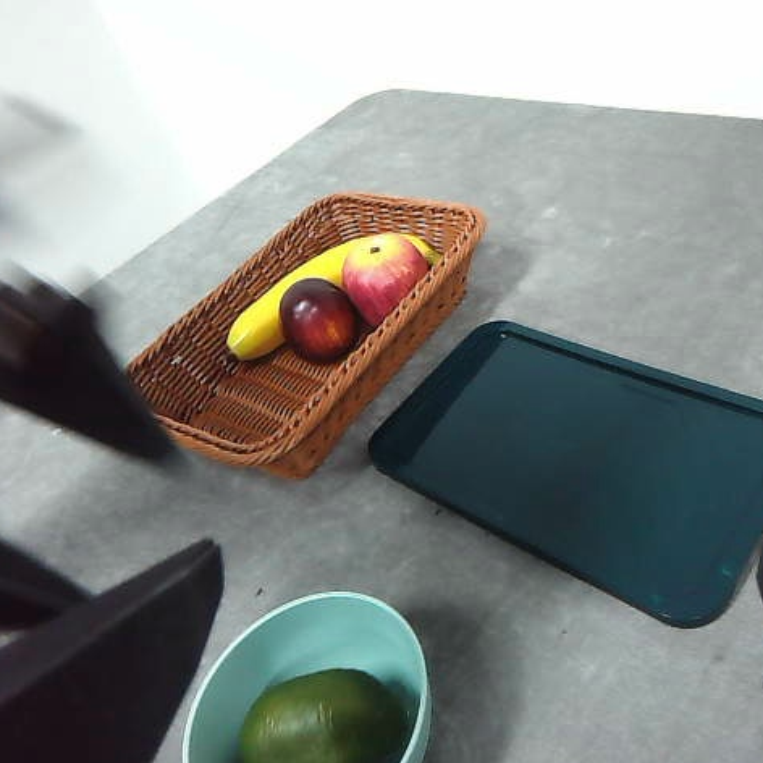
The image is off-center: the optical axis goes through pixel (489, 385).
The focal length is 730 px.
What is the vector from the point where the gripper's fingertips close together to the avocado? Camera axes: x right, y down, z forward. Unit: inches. [-3.1, 5.1, 8.8]
